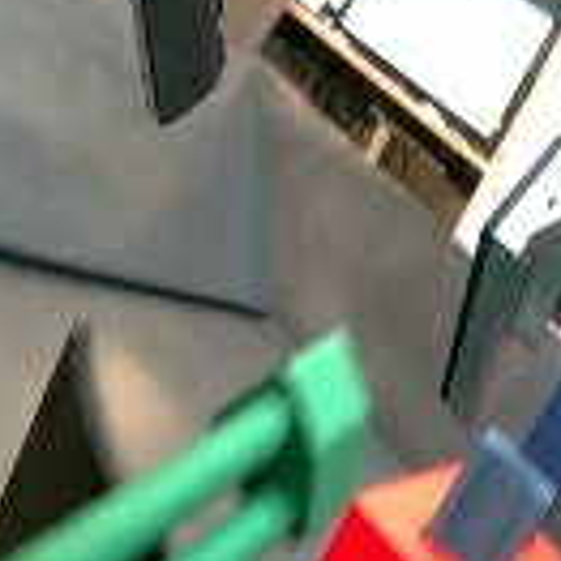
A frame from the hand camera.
Tell me the distance between the point at (203, 486) and the point at (237, 49).
Options: 0.343 meters | 0.550 meters | 0.881 meters
0.550 meters
Can you tell how far the point at (237, 49) is from the camera?
Options: 0.668 meters | 1.088 meters
0.668 meters
Next, the distance between the point at (74, 177) and the point at (113, 164).
Options: 0.041 meters | 0.065 meters | 0.026 meters | 0.016 meters
0.041 meters
Depth to the point at (211, 267), please.
Options: 0.887 meters | 1.388 meters | 0.567 meters
0.567 meters
